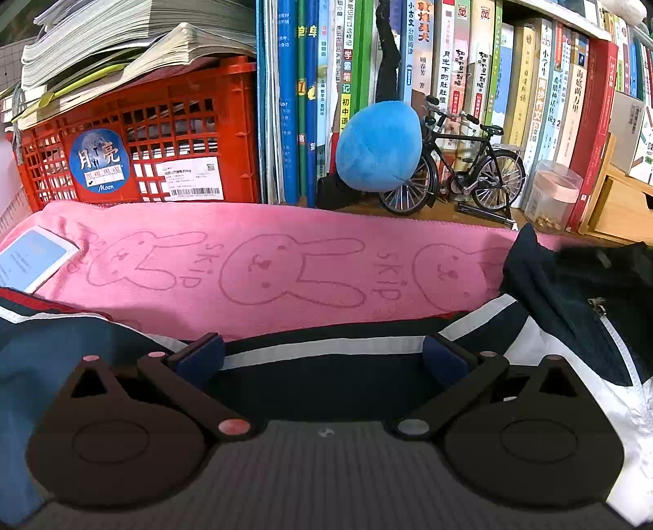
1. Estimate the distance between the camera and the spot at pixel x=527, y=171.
263 mm
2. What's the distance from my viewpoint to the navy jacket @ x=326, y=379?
125 mm
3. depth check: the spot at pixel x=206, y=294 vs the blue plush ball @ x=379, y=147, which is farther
the blue plush ball @ x=379, y=147
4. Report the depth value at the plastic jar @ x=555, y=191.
242 mm
